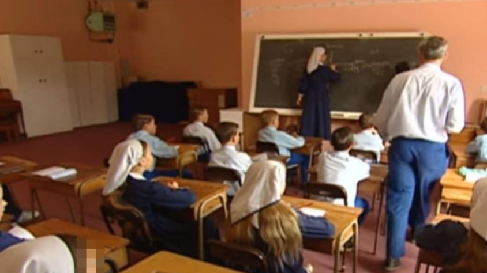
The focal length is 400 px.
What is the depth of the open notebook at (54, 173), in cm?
327.0
